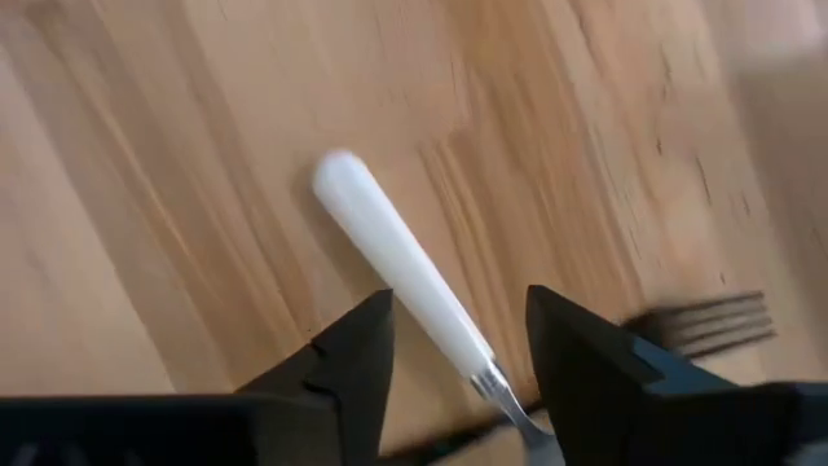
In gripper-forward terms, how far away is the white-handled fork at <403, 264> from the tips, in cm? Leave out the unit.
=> 2.8
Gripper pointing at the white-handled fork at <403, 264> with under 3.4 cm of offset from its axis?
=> Yes.
